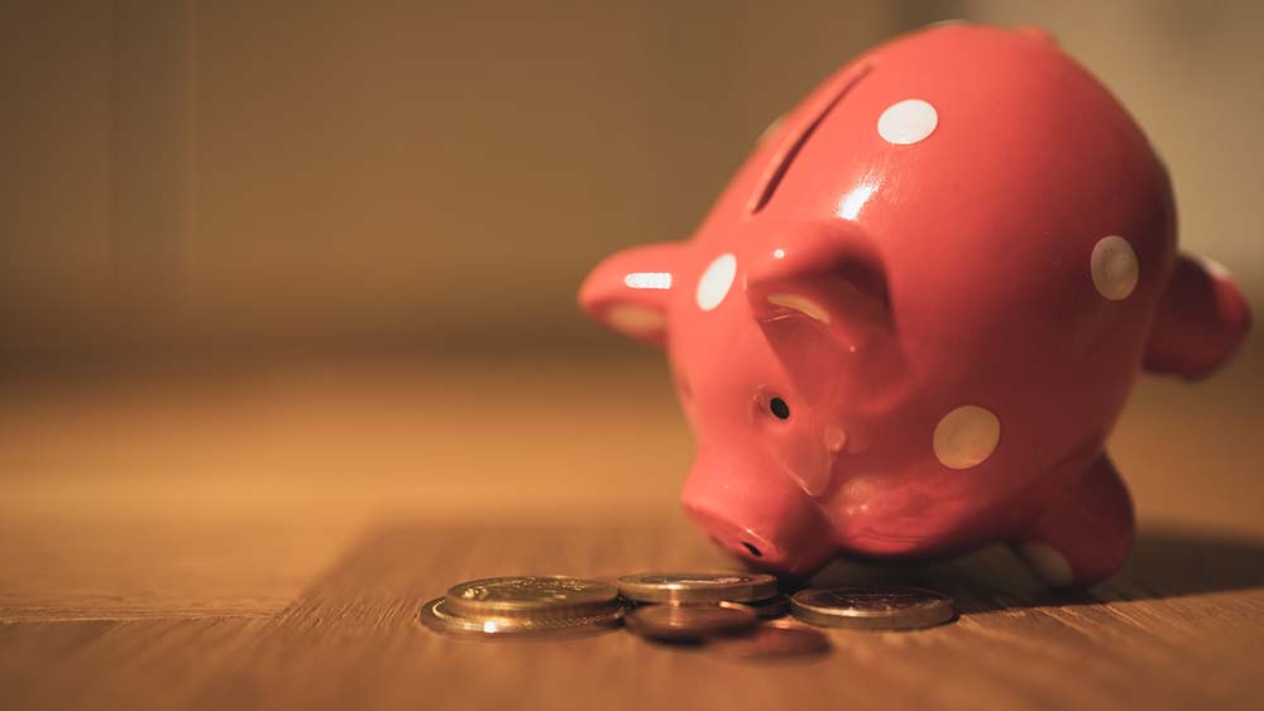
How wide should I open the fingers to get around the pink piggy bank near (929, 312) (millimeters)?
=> Close to 77 millimeters.
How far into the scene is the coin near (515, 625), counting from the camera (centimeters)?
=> The coin near (515, 625) sits about 23.9 centimeters away.
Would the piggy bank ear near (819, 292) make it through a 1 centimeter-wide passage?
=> No
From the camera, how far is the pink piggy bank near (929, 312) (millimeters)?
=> Somewhere near 245 millimeters.
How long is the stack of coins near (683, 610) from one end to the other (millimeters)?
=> Roughly 70 millimeters at its longest.
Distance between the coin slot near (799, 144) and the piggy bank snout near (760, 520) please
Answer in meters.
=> They're about 0.055 meters apart.
